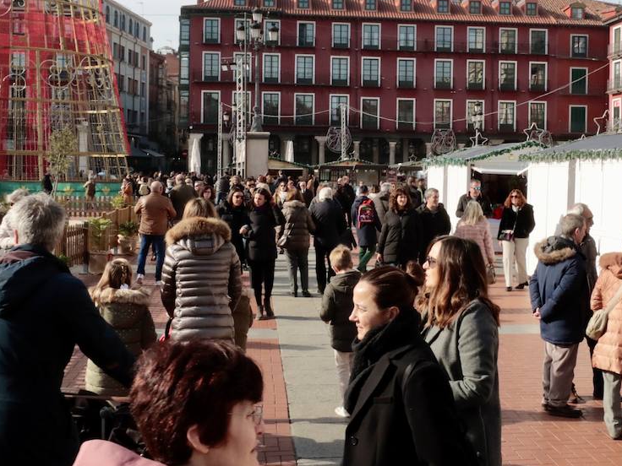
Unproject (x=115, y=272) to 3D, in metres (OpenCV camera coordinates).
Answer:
(-1.15, 0.23, 5.92)

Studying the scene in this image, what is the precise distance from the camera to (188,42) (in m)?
72.5

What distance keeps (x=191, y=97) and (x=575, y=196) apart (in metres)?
55.3

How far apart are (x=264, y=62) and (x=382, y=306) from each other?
67.9 metres

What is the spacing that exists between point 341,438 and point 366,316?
360 cm

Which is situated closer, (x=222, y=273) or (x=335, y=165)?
(x=222, y=273)

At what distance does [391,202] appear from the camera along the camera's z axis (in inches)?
497

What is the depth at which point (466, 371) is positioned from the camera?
380 centimetres

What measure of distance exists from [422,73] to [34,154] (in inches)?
1750

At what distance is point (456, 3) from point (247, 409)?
238ft

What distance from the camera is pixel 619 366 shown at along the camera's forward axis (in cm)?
662

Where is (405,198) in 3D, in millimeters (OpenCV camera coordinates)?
(1189, -430, 12455)

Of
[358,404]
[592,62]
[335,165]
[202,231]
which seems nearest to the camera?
[358,404]

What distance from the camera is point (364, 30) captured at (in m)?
70.0

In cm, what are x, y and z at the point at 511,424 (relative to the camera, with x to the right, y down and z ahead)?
(150, 143, 729)

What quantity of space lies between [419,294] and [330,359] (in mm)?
5645

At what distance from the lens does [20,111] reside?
29509 millimetres

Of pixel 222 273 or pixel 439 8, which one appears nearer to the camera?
pixel 222 273

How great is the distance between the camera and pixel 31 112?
29.2m

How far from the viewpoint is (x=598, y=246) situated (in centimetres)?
1465

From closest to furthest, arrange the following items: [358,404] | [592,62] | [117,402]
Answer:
1. [358,404]
2. [117,402]
3. [592,62]

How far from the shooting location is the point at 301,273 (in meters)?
14.7

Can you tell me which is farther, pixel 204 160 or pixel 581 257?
pixel 204 160
